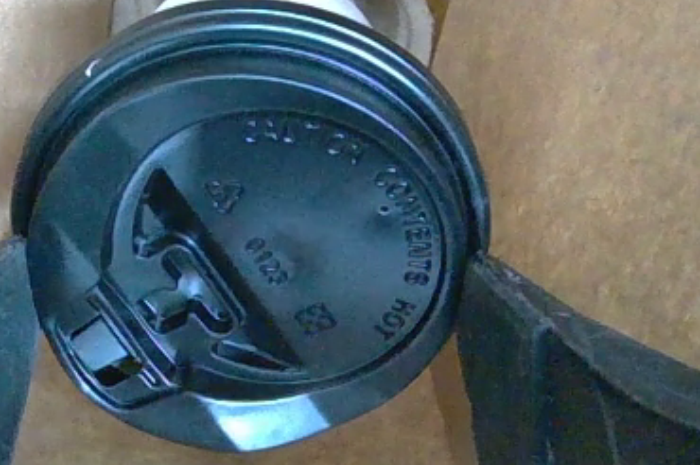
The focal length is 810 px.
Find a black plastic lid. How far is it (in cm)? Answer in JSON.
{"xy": [250, 191], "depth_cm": 13.3}
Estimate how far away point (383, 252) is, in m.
0.136
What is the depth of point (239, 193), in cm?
13.3
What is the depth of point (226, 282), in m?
0.139
